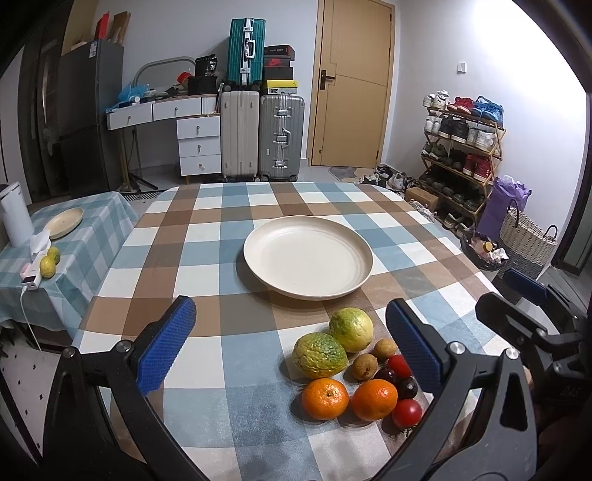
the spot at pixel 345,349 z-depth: 24 cm
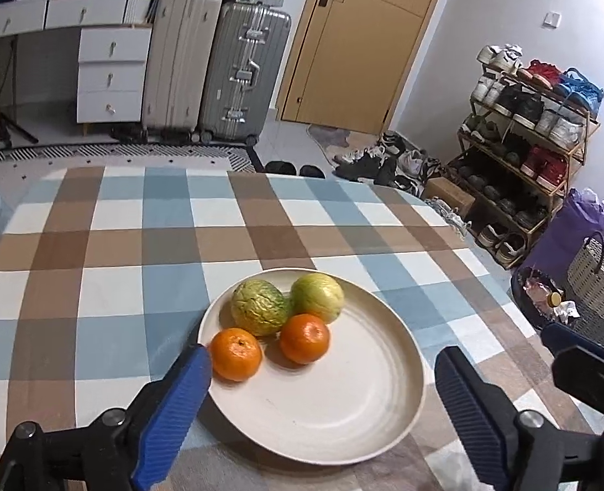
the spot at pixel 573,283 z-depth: 100 cm
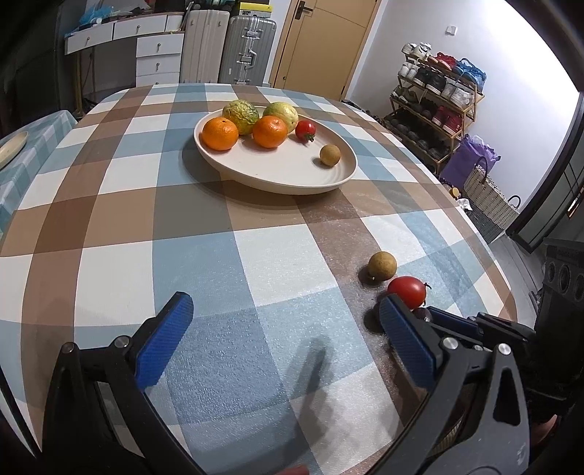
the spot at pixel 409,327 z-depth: 7 cm
